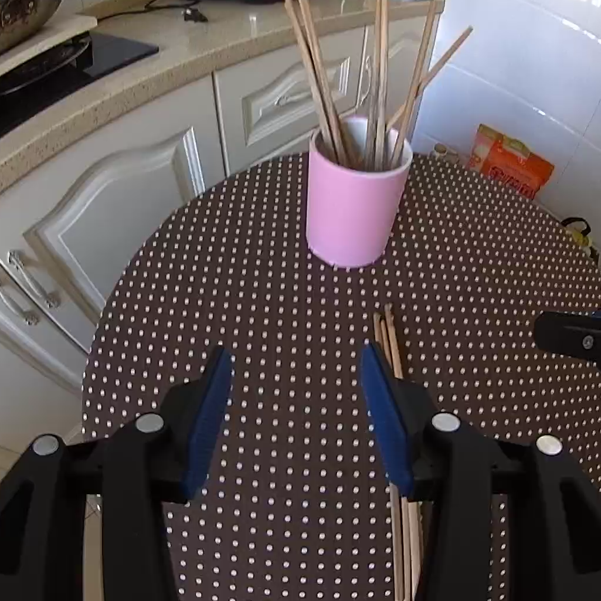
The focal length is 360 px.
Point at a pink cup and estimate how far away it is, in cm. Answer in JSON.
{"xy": [351, 205], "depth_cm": 28.4}
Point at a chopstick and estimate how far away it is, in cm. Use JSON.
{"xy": [377, 319], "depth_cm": 31.4}
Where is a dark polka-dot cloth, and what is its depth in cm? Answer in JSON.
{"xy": [286, 543], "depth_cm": 20.3}
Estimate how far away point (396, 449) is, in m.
0.076
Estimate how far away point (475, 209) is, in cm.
40.5
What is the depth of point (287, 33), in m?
0.535
